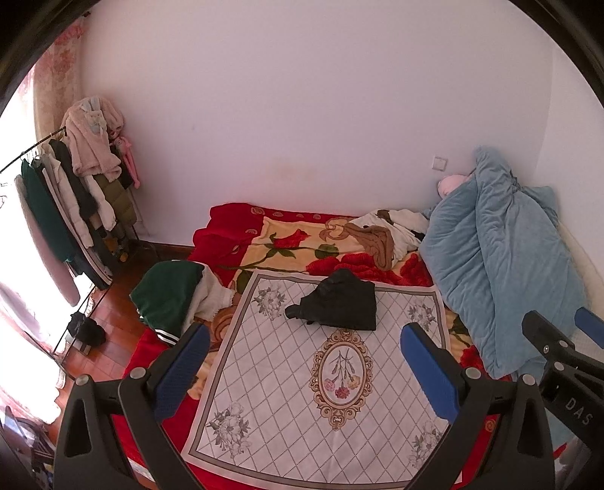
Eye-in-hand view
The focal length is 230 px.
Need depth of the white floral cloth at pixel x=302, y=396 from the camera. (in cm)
65.3 centimeters.
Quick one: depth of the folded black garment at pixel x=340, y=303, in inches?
33.7 inches.
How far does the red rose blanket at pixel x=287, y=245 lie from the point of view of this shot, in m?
1.149 meters.
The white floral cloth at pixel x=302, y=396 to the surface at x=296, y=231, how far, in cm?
83.2 centimeters.
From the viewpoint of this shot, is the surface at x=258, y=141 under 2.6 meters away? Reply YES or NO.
YES.
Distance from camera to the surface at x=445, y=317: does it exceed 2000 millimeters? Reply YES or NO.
NO.
